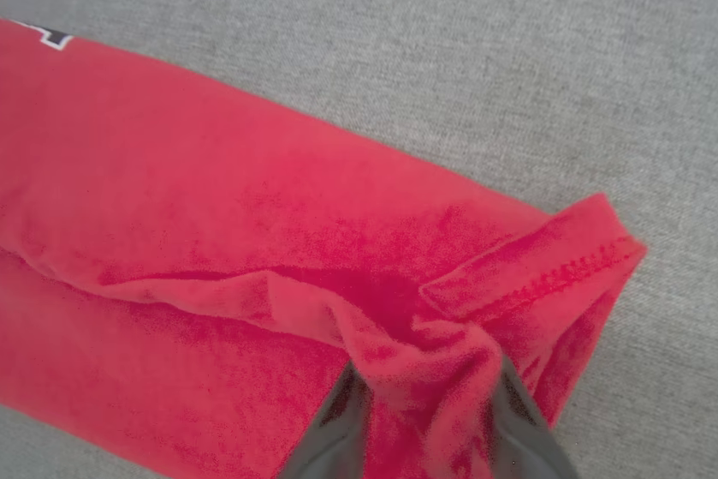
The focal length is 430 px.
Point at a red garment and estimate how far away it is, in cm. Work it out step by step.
Location: (153, 243)
Edge pixels: (151, 467), (262, 100)
Size in the image = √((262 - 151)² + (467 - 100)²) = 383 px
True size ≈ 14.1 cm
Distance from the camera = focal length · true size / size in the image = 430 · 14.1 / 383 = 15.8 cm
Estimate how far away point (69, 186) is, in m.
0.159
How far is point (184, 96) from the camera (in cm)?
15.6
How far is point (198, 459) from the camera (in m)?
0.154
